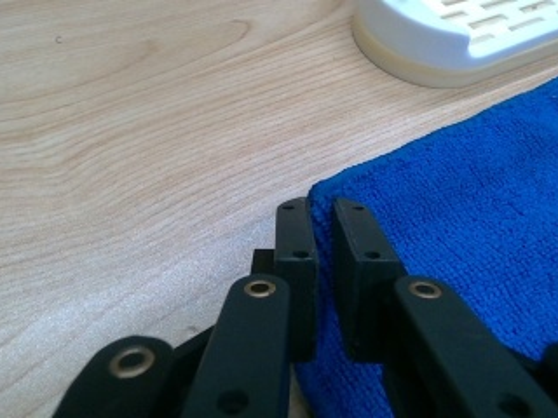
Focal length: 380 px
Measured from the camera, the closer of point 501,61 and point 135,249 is point 135,249.
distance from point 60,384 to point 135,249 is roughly 3.7cm
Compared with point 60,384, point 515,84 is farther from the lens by 7.1cm.
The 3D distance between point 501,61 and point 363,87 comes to 5.8cm.
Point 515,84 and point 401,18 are 6.3cm apart.
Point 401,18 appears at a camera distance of 13.8cm.
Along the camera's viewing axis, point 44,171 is 11.8cm out.
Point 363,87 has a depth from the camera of 15.1cm.
